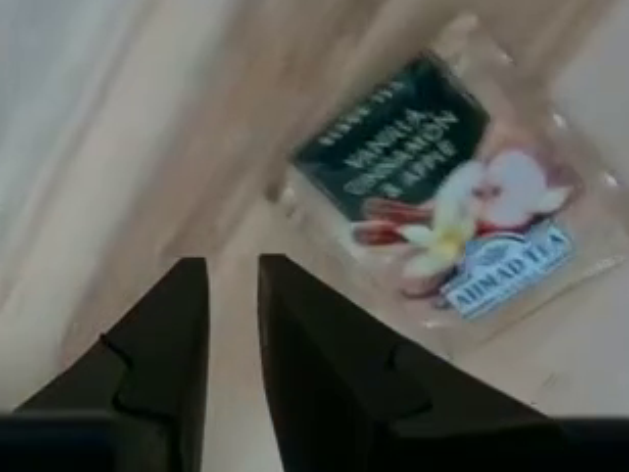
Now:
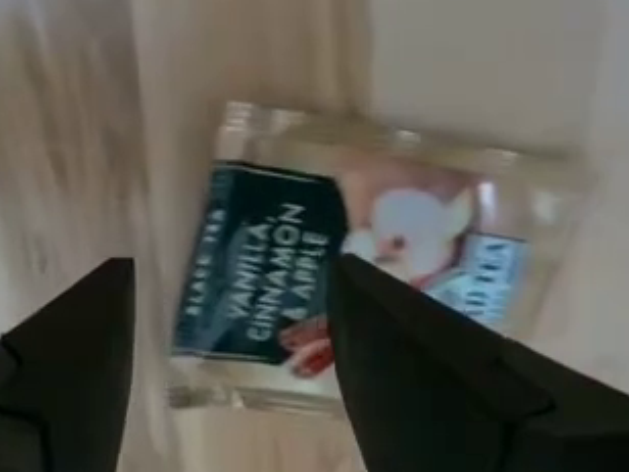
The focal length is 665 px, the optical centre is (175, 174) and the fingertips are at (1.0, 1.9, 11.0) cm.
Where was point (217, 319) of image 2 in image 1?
[336, 159]
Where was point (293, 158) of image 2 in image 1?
[476, 84]
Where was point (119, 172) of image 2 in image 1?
[348, 12]
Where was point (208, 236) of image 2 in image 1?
[379, 96]
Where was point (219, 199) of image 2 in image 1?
[407, 77]
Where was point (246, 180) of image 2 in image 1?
[434, 76]
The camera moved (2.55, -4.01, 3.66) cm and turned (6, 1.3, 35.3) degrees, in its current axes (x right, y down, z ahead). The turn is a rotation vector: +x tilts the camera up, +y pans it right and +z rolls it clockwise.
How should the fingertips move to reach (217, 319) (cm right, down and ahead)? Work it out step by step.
Match in image 1: (336, 159)
Lens distortion: small
With the camera's turn undone = (336, 159) rotated by (-6, -1.3, -35.3) degrees = (303, 139)
Disparity in y = 139 − 319 = -180 px
Pixels from centre = 139 − 174 = -35 px
Depth = (focal length × move down − pixels from centre × move ahead) ÷ disparity = (665 × (-4.01) − (-35) × 3.66) ÷ (-180) = (-2666.65 − (-128.1)) ÷ (-180) = -2538.55 ÷ (-180) = 14.1 cm
Right of the camera = (x − centre x) × depth ÷ focal length = (217 − 175) × 14.1 ÷ 665 = 0.9 cm
Down from the camera = (y − centre y) × depth ÷ focal length = (319 − 174) × 14.1 ÷ 665 = 3.1 cm
From the fingertips = (right, down, depth) − fingertips = (0.9, 3.1, 14.1) − (1.0, 1.9, 11.0) = (-0.1, 1.2, 3.1) cm
Between the fingers? no
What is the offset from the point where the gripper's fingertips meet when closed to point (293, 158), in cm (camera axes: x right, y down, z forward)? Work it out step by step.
Match in image 1: (476, 84)
Lens distortion: small
With the camera's turn undone = (476, 84) rotated by (-6, -1.3, -35.3) degrees = (369, 3)
Disparity in y = 3 − 158 = -155 px
Pixels from centre = 3 − 174 = -171 px
Depth = (focal length × move down − pixels from centre × move ahead) ÷ disparity = (665 × (-4.01) − (-171) × 3.66) ÷ (-155) = (-2666.65 − (-625.86)) ÷ (-155) = -2040.79 ÷ (-155) = 13.2 cm
Right of the camera = (x − centre x) × depth ÷ focal length = (293 − 175) × 13.2 ÷ 665 = 2.3 cm
Down from the camera = (y − centre y) × depth ÷ focal length = (158 − 174) × 13.2 ÷ 665 = -0.3 cm
From the fingertips = (right, down, depth) − fingertips = (2.3, -0.3, 13.2) − (1.0, 1.9, 11.0) = (1.3, -2.2, 2.2) cm
Between the fingers? no
